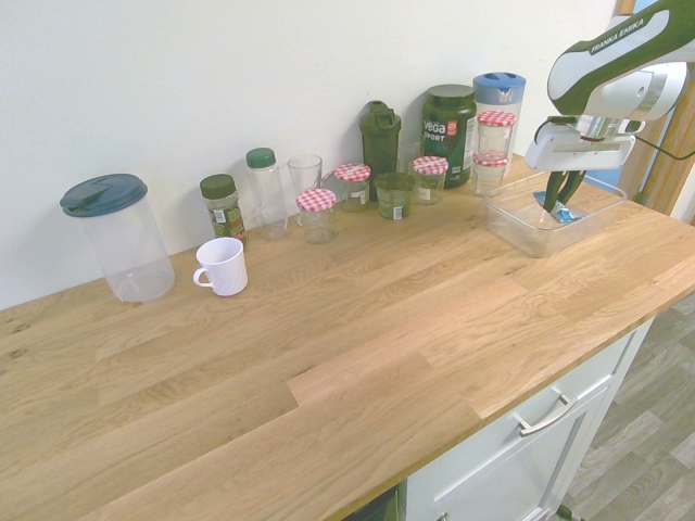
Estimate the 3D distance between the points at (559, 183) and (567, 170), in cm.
2.7
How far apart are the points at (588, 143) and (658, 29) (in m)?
0.312
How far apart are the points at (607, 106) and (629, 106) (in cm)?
2.9
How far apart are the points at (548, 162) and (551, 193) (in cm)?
9.1
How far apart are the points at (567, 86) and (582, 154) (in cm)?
21.1
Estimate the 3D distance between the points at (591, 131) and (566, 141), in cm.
3.9
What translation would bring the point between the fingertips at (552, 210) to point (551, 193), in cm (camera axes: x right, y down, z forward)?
-1.7, -2.8, -3.0
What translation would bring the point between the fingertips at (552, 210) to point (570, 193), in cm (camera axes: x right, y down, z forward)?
2.0, -2.8, -3.2
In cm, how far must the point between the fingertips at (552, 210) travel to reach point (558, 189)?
5.8
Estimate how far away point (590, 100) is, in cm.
59.6
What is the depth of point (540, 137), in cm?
74.1
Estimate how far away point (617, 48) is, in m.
0.516
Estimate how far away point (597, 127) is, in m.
0.711
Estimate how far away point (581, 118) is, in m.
0.718
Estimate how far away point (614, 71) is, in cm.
52.4
